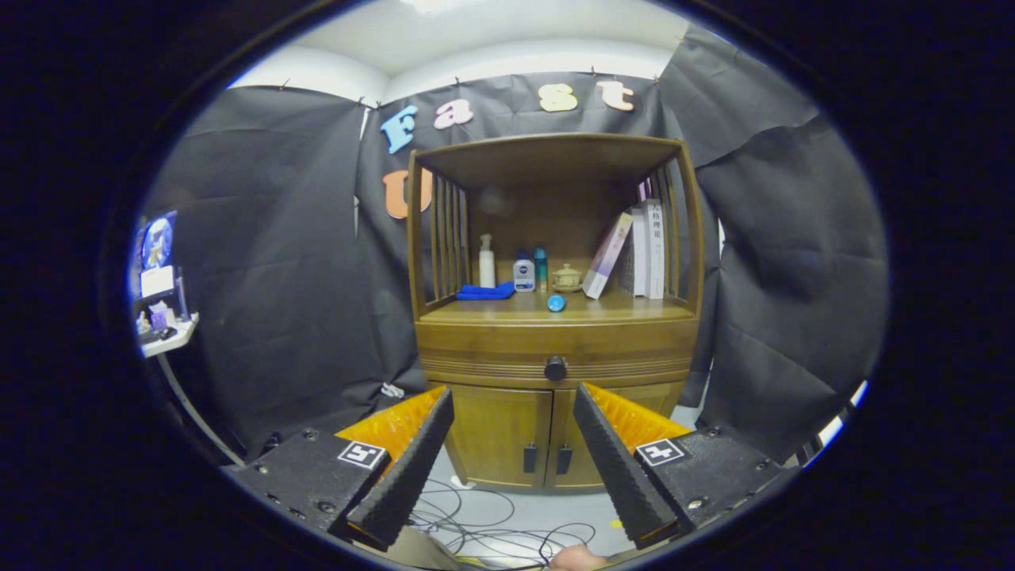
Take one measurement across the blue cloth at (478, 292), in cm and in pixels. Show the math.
Actual span ≈ 14.9 cm
Endpoints: (457, 294), (513, 289)
Apparent span = sqrt((513 - 457)^2 + (294 - 289)^2) = 56 px
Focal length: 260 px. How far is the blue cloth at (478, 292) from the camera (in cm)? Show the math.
Depth = focal length * actual span / apparent span = 260 * 14.9 / 56 = 69.2 cm
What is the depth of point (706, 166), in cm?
75.5
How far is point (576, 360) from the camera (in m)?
0.427
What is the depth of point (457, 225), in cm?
68.8
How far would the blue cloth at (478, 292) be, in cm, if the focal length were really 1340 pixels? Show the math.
Depth = focal length * actual span / apparent span = 1340 * 14.9 / 56 = 356.5 cm
